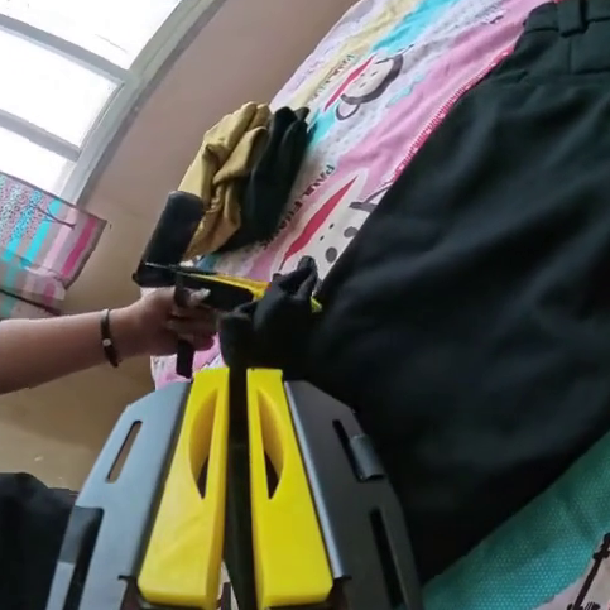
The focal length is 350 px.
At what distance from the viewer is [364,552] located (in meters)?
0.059

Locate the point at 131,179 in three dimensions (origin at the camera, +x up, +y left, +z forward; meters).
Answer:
(0.550, 0.683, 1.322)

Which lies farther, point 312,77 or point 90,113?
point 90,113

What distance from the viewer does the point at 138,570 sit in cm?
4.8

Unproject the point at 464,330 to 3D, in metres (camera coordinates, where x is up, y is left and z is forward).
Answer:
(-0.015, -0.129, 0.275)

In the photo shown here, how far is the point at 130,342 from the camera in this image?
1.177 feet

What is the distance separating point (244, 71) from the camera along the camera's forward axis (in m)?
1.265

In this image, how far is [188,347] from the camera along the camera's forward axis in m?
0.372

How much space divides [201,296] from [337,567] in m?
0.305

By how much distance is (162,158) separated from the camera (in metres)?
1.323

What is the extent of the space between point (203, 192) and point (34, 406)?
4.371 ft

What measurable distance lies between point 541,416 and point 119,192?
5.082ft

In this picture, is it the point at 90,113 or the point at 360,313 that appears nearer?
the point at 360,313

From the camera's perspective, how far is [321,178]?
0.566 meters

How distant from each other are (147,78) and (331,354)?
4.621ft

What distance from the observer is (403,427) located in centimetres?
26.5

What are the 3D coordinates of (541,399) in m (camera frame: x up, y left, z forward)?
(-0.050, -0.154, 0.197)

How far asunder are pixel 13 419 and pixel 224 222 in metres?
1.281

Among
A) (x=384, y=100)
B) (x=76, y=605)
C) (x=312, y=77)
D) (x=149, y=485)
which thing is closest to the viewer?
(x=76, y=605)

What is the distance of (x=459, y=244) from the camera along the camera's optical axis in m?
0.302

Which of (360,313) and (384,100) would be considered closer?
(360,313)

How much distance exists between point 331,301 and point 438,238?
12.8 cm

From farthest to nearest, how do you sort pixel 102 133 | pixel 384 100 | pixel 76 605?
pixel 102 133 → pixel 384 100 → pixel 76 605
